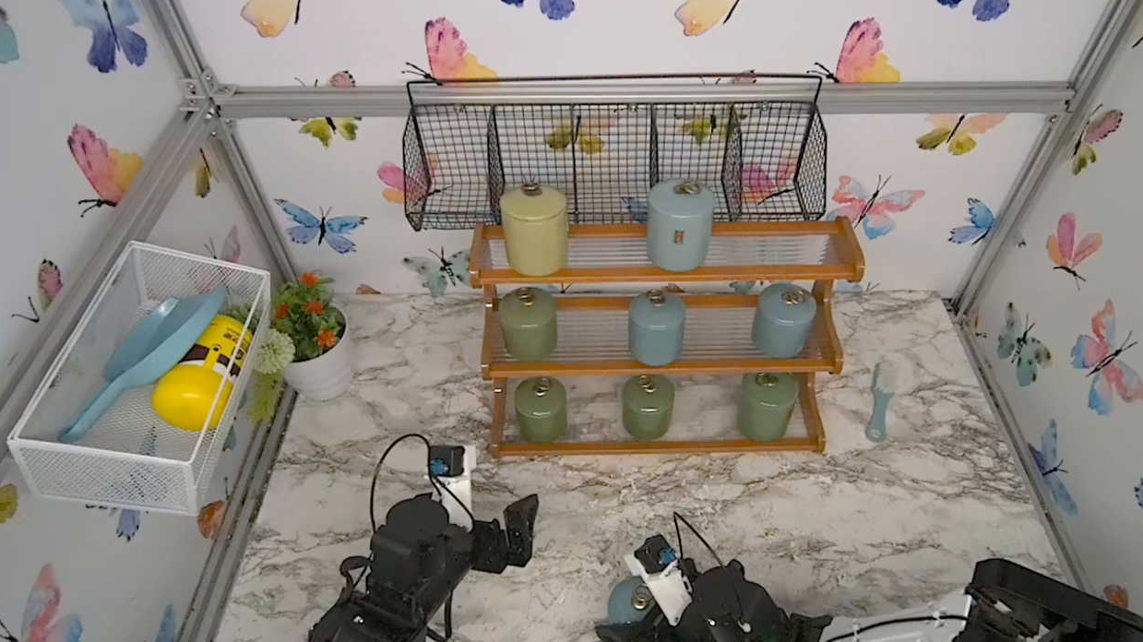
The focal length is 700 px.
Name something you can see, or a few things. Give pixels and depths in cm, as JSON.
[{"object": "yellow tea canister", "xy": [536, 216], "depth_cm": 81.1}, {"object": "yellow toy bottle", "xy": [197, 390], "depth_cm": 71.0}, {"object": "black wire basket", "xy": [757, 142], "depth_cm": 98.9}, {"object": "wooden three-tier shelf", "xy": [622, 337], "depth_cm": 93.8}, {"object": "potted flower plant", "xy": [307, 347], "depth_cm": 103.3}, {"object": "blue canister", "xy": [657, 316], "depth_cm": 91.4}]
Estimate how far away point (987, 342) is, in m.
1.231
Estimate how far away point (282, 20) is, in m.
0.892
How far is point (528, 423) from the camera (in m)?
1.004
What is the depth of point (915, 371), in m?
1.143
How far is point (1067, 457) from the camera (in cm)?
102.9
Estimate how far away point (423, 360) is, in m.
1.160
